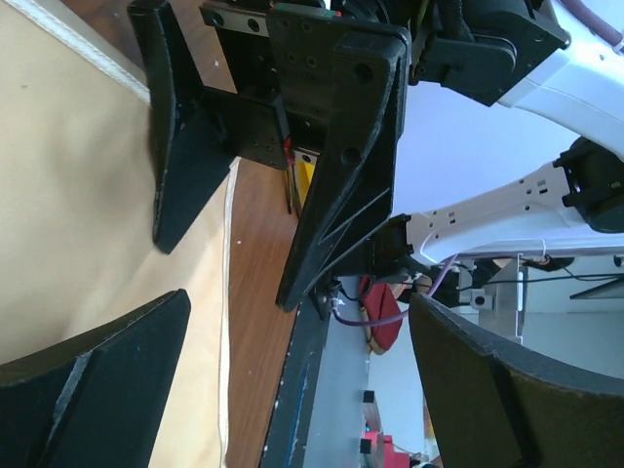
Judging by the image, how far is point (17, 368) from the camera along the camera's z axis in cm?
7.4

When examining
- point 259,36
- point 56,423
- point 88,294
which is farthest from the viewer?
point 259,36

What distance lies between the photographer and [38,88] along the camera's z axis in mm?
146

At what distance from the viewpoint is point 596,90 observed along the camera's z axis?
25.5cm

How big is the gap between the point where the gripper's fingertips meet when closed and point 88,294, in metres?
0.093

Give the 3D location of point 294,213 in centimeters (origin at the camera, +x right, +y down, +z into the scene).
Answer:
(-2.9, -3.0, 46.9)

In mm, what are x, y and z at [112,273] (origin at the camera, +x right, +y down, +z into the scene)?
(-97, 17, 178)

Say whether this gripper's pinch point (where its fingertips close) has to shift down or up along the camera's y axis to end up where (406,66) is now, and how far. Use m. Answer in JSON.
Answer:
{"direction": "up", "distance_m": 0.088}

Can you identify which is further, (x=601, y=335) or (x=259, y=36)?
(x=601, y=335)

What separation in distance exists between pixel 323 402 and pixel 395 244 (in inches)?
9.61

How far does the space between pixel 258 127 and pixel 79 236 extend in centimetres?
10.7

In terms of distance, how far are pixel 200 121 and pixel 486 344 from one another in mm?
182

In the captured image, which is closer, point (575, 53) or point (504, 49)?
point (504, 49)

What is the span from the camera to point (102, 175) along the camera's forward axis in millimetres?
174

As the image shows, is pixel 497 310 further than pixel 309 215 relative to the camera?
Yes

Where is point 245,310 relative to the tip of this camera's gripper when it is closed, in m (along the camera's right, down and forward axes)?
(-0.054, 0.038, 0.173)

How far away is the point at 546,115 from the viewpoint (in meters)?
0.279

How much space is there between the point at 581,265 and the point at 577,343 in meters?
1.824

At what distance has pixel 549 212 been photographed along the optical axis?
1.300ft

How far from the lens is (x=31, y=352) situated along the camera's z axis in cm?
13.8

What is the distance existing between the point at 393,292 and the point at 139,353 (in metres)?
0.941

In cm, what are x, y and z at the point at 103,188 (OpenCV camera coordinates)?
(-9.9, -2.2, 17.5)

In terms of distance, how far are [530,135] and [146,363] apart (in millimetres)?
762

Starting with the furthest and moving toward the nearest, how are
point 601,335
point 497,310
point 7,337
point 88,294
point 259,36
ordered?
point 601,335, point 497,310, point 259,36, point 88,294, point 7,337

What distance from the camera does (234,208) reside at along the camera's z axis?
311 millimetres

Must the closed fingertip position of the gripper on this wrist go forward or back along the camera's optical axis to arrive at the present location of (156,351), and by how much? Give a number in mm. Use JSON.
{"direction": "back", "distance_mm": 31}

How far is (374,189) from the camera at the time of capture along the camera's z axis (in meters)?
0.189
